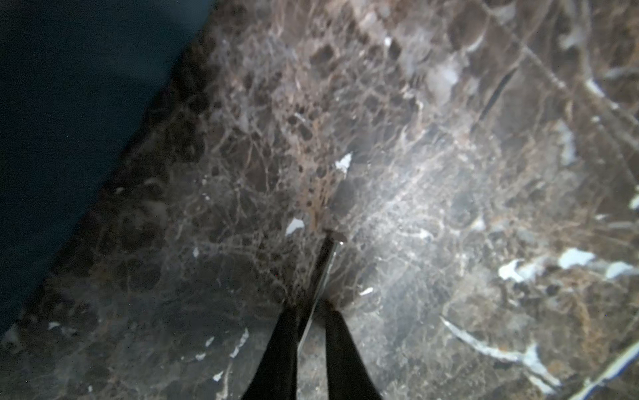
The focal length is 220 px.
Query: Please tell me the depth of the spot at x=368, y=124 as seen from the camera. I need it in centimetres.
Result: 7.6 centimetres
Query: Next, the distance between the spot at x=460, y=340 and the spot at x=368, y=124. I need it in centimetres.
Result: 9.7 centimetres
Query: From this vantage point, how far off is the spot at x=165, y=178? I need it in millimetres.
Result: 81 millimetres
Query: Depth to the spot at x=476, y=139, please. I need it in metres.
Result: 0.077 metres
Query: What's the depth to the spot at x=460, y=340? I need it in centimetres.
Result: 9.9 centimetres
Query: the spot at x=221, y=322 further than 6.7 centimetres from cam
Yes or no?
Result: yes
